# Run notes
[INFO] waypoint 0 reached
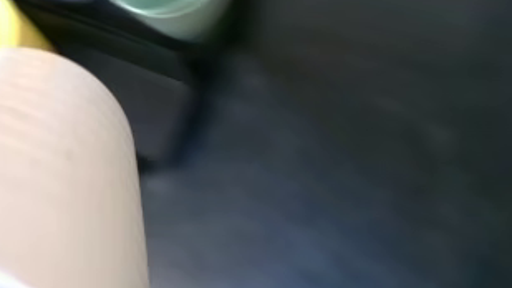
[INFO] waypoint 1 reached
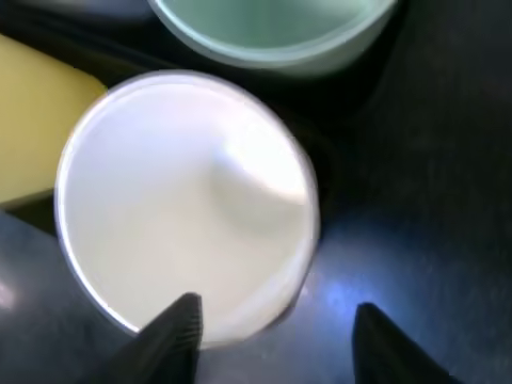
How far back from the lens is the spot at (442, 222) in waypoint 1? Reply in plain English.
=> Roughly 148 mm from the viewpoint.
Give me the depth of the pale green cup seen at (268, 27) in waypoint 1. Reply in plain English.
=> It's roughly 160 mm from the lens.
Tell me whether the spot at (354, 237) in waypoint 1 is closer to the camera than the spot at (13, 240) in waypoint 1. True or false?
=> true
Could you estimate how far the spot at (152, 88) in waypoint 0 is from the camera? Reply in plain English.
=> Its depth is about 378 mm.
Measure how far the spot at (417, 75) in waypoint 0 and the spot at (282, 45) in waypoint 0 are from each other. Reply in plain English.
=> Looks like 85 mm.
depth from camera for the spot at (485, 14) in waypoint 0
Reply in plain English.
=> Approximately 366 mm.
